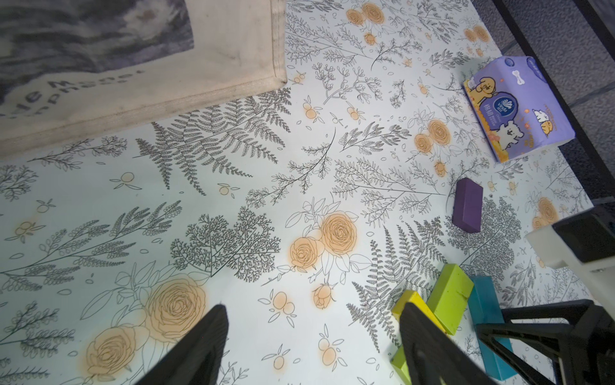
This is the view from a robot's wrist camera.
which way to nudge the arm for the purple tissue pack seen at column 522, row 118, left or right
right

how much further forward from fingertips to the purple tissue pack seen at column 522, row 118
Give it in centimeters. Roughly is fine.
24 cm

